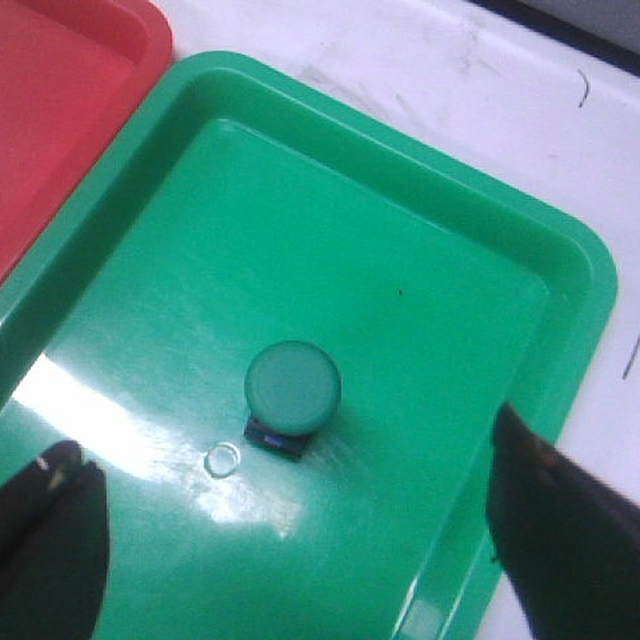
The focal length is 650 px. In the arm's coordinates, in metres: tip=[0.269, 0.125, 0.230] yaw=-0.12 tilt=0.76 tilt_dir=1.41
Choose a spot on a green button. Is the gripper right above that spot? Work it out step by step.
Green button: at (292, 395)
Where the gripper would land: (278, 545)
Gap right in the image ≈ 0.005 m
Gap up in the image ≈ 0.050 m
Image right, in the arm's axes = (cos(yaw), sin(yaw)) = (cos(-0.12), sin(-0.12)) = (0.993, -0.120)
Image up, in the arm's axes = (-sin(yaw), cos(yaw)) = (0.120, 0.993)
Move = gap right × image right + gap up × image up = 0.005 × (0.993, -0.120) + 0.050 × (0.120, 0.993) = (0.011, 0.049) m
New position = tip + move = (0.269, 0.125) + (0.011, 0.049) = (0.280, 0.174) m
Length of the move = √(0.011² + 0.049²) = 0.050 m
Lined up (within 0.02 m)? 0.050 ≥ 0.02, so no
